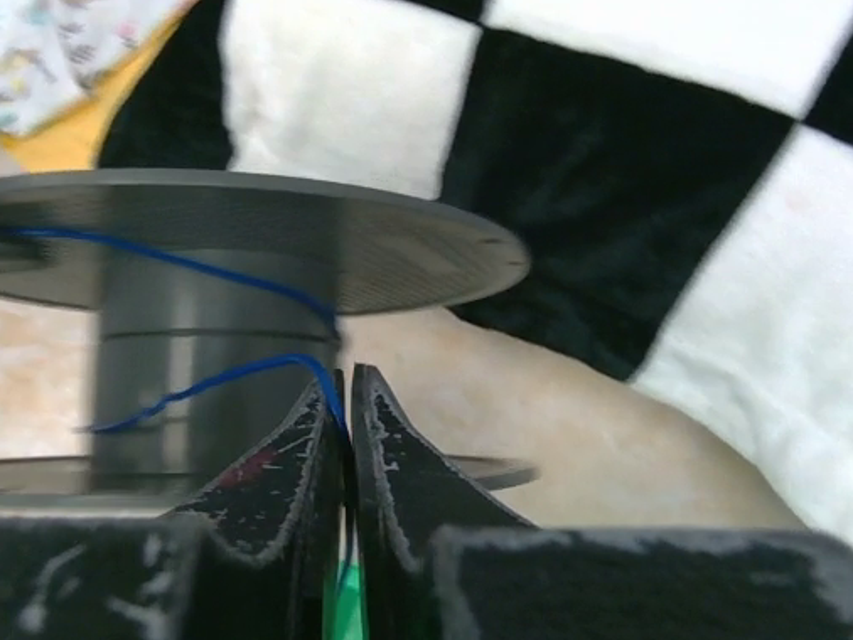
<question>does the gripper need to shift right to line up with the black-and-white checkered pillow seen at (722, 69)</question>
<answer>Yes</answer>
<question>Work out how far the black-and-white checkered pillow is from the camera's viewpoint.</question>
<answer>0.306 m</answer>
